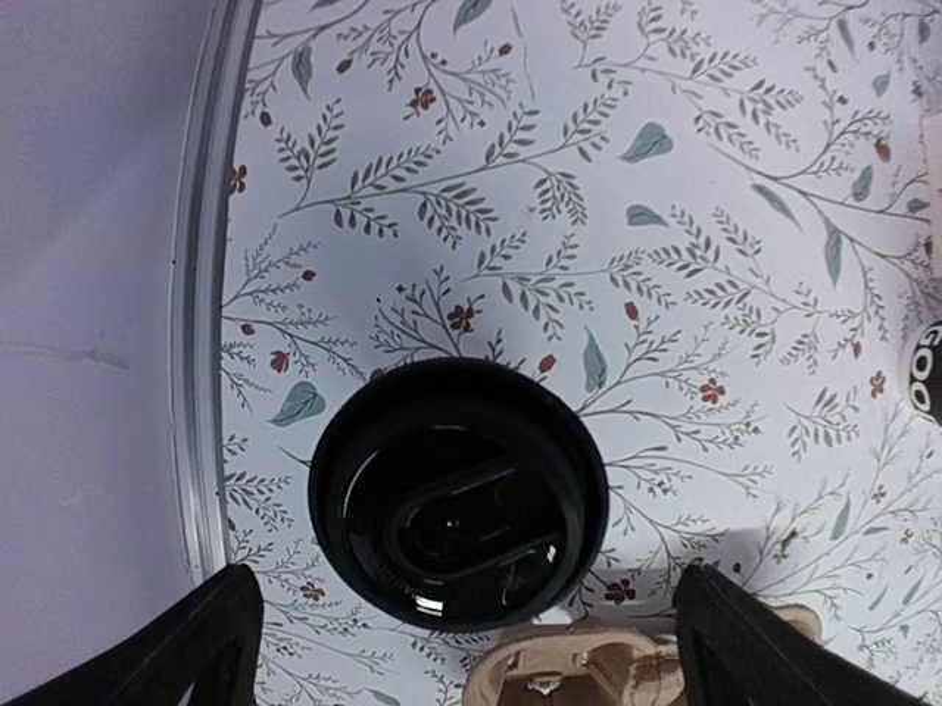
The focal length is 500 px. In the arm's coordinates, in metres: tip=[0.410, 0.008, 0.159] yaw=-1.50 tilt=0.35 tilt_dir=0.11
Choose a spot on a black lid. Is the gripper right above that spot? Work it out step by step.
Black lid: pixel (459, 491)
Going straight down, the gripper lands at: (470, 526)
Offset right in the picture ≈ -0.002 m
Offset up in the picture ≈ 0.012 m
Picture right, in the arm's axes = (cos(yaw), sin(yaw)) = (cos(-1.50), sin(-1.50)) = (0.071, -0.997)
Picture up, in the arm's axes = (-sin(yaw), cos(yaw)) = (0.997, 0.071)
Move = offset right * picture right + offset up * picture up = -0.002 * (0.071, -0.997) + 0.012 * (0.997, 0.071) = (0.012, 0.003) m
Goal = tip + move = (0.410, 0.008) + (0.012, 0.003) = (0.422, 0.011) m
Length of the move = sqrt(0.012^2 + 0.003^2) = 0.012 m
Lined up (within 0.02 m)? 0.012 < 0.02, so yes
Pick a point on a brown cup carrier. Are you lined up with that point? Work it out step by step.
Brown cup carrier: pixel (586, 662)
Going straight down, the gripper lands at: (470, 526)
Offset right in the picture ≈ 0.071 m
Offset up in the picture ≈ -0.161 m
Picture right, in the arm's axes = (cos(yaw), sin(yaw)) = (cos(-1.50), sin(-1.50)) = (0.071, -0.997)
Picture up, in the arm's axes = (-sin(yaw), cos(yaw)) = (0.997, 0.071)
Move = offset right * picture right + offset up * picture up = 0.071 * (0.071, -0.997) + (-0.161) * (0.997, 0.071) = (-0.155, -0.082) m
Goal = tip + move = (0.410, 0.008) + (-0.155, -0.082) = (0.255, -0.074) m
Length of the move = sqrt((-0.155)^2 + (-0.082)^2) = 0.175 m
Lined up (within 0.02 m)? 0.175 >= 0.02, so no
